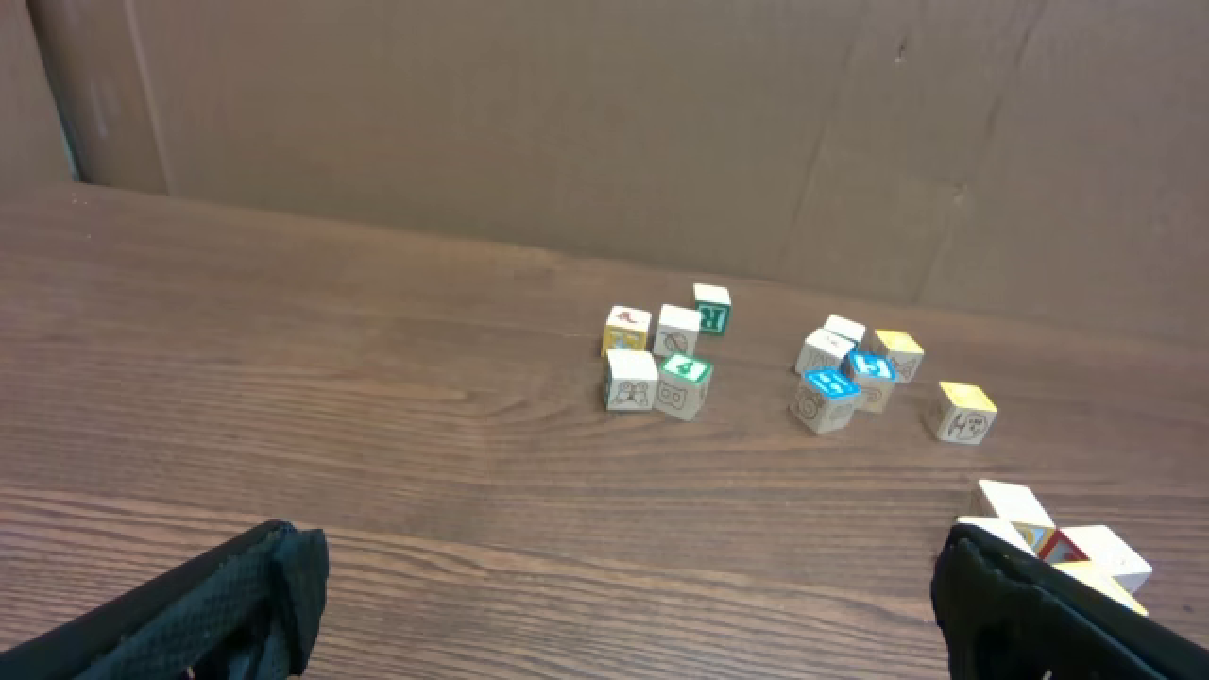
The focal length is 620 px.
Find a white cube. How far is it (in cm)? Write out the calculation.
Location: (686, 374)
Edges: (674, 415), (689, 357)
Apparent size = sqrt((689 - 674)^2 + (415 - 357)^2) = 60 px
True size: about 4.0 cm
Depth = focal length * true size / apparent size = 620 * 4.0 / 60 = 41.3 cm
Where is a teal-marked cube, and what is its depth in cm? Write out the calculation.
Location: (711, 295)
Edges: (712, 286), (712, 333)
Apparent size = 333 - 286 = 47 px
True size: about 3.9 cm
Depth = focal length * true size / apparent size = 620 * 3.9 / 47 = 51.4 cm
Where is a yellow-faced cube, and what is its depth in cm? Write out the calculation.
Location: (958, 416)
Edges: (948, 441), (973, 386)
Apparent size = sqrt((973 - 948)^2 + (441 - 386)^2) = 60 px
True size: about 4.2 cm
Depth = focal length * true size / apparent size = 620 * 4.2 / 60 = 43.4 cm
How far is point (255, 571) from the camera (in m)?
0.080
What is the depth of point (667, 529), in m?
0.321
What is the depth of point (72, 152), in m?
0.645
